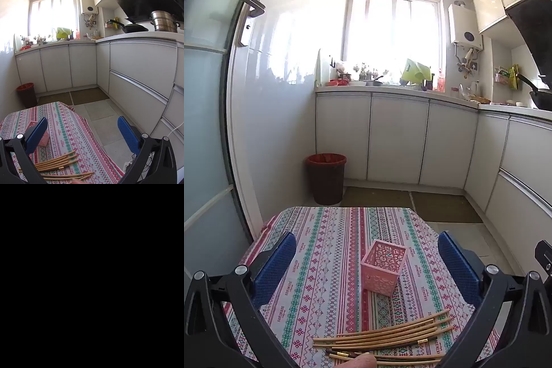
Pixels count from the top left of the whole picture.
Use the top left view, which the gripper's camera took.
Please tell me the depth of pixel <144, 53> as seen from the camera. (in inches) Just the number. 18.3
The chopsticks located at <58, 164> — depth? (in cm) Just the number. 22.4
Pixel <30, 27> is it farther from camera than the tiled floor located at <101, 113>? yes
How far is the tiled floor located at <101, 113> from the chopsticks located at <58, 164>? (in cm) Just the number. 71.3
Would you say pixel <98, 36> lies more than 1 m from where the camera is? yes
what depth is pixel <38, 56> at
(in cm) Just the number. 93.0
